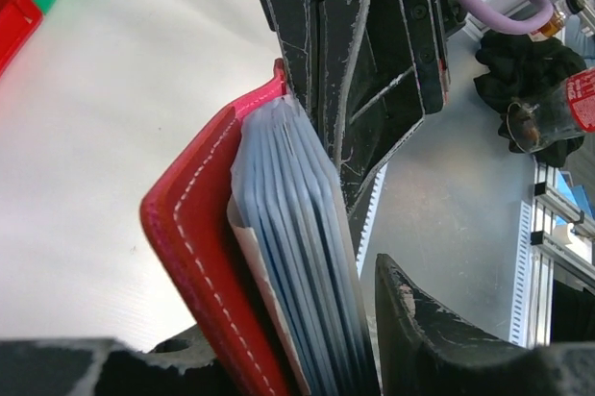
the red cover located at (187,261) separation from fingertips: 3.6 inches.
